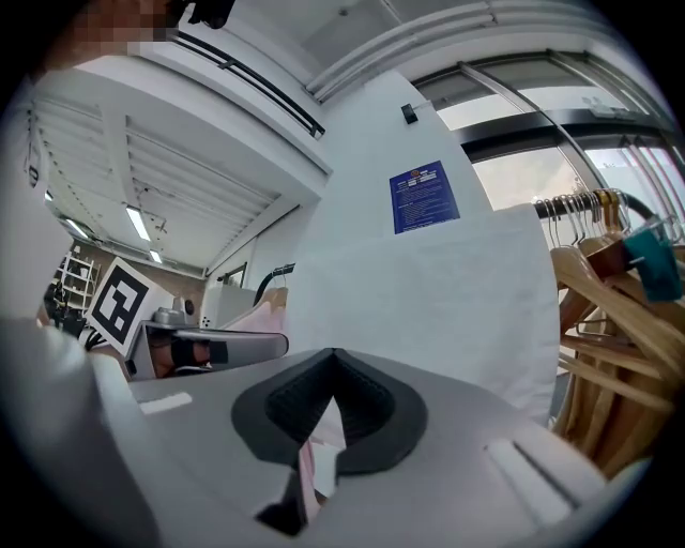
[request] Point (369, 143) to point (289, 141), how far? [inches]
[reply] 25.4 inches
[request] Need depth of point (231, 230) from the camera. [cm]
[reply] 233.9 centimetres
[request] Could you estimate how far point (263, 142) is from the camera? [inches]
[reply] 35.9 inches
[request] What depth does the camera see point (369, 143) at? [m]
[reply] 1.080 metres
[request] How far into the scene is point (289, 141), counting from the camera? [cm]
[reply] 107.7 centimetres
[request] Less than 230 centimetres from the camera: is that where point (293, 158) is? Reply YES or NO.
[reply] YES
